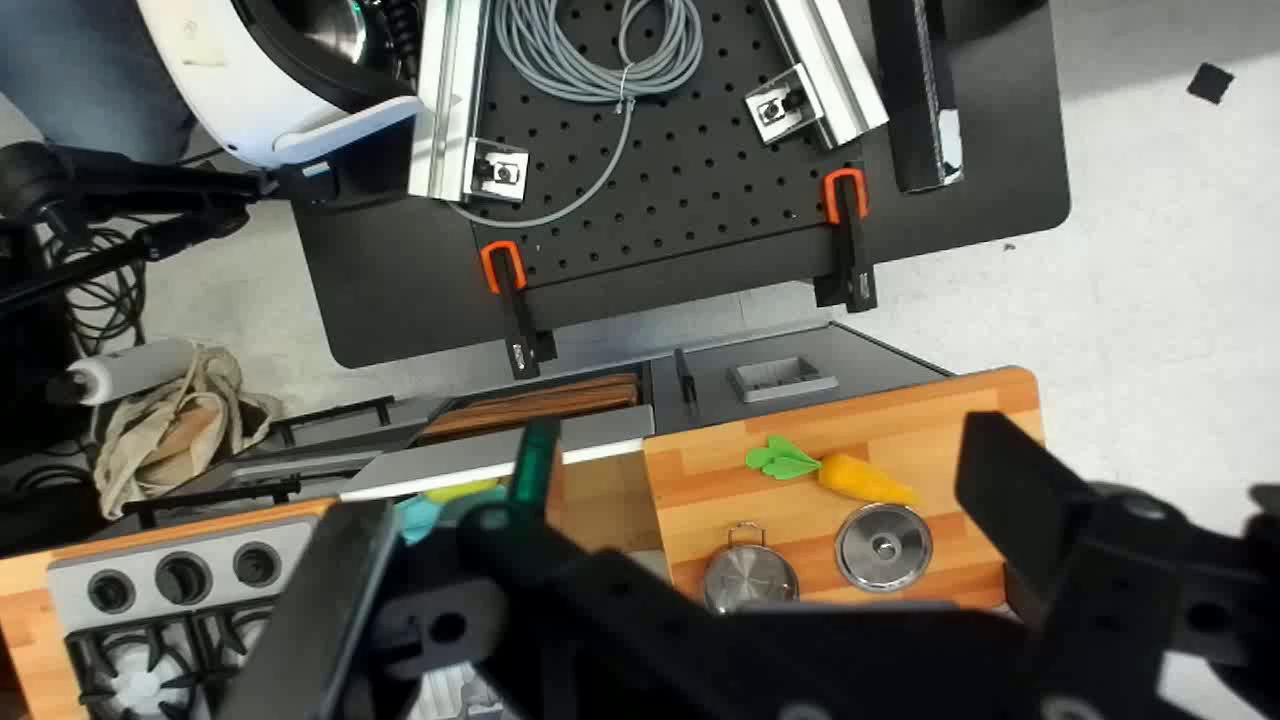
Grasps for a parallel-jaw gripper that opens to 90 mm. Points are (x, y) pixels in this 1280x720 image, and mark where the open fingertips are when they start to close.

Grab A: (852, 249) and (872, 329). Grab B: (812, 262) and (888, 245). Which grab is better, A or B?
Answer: B

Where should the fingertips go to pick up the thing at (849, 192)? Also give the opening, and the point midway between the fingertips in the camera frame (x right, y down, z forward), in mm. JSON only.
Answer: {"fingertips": [[823, 245], [873, 238]], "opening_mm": 37, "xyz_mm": [159, -90, 555]}

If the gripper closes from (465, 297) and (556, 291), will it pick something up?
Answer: Yes

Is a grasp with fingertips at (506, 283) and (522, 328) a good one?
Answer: No

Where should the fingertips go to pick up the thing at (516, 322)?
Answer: [[491, 311], [537, 301]]

